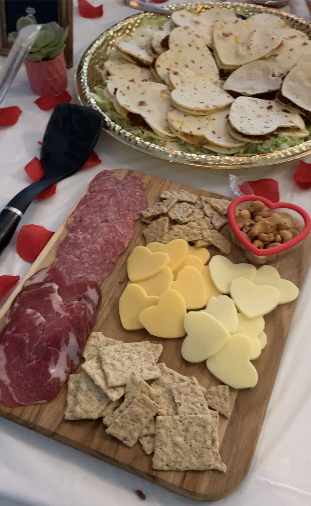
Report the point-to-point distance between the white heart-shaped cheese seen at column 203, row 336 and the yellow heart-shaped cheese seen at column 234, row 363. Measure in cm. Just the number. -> 3.5
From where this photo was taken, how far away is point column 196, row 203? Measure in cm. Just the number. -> 65.8
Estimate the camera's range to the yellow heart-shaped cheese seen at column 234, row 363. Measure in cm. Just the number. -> 54.1
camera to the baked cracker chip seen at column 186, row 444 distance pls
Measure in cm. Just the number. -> 50.2
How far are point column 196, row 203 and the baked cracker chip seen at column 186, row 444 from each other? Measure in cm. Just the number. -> 25.6
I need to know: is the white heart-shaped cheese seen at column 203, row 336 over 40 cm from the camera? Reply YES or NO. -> YES.
